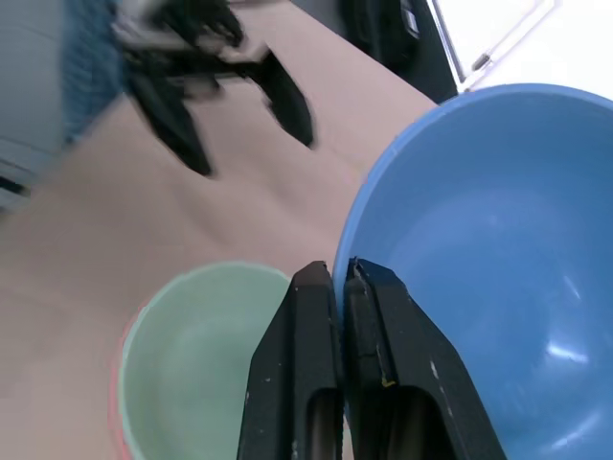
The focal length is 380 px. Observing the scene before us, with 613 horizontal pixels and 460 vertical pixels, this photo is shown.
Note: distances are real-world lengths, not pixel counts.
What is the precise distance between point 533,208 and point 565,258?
24 mm

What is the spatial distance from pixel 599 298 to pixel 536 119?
0.259 feet

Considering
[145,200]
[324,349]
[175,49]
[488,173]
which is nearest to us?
[324,349]

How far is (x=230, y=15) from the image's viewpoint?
211mm

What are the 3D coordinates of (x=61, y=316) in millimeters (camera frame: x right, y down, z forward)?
(-150, 54, 233)

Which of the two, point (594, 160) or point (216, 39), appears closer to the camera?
point (594, 160)

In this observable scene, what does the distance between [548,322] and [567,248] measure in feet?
0.091

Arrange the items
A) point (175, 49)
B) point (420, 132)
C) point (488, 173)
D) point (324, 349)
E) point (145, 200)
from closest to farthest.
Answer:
1. point (324, 349)
2. point (420, 132)
3. point (488, 173)
4. point (175, 49)
5. point (145, 200)

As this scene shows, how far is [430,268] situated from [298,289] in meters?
0.067

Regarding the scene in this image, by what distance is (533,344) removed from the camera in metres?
0.136

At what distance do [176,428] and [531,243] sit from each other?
0.220 meters

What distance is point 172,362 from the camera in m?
0.246

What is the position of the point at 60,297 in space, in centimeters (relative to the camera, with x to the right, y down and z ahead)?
(-15.3, 4.3, 23.8)

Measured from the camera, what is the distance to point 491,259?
13.2 centimetres

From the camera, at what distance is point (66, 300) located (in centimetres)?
24.0

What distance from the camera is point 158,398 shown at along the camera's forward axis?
229 millimetres

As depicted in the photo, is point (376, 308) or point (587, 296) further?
point (587, 296)

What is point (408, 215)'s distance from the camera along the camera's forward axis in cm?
11.7

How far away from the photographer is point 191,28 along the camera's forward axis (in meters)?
0.202

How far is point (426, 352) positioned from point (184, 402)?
0.220m

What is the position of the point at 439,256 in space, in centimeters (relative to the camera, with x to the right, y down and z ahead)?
(4.6, 0.9, 12.6)

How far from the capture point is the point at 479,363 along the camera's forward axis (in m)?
0.131

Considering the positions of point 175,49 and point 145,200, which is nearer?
point 175,49
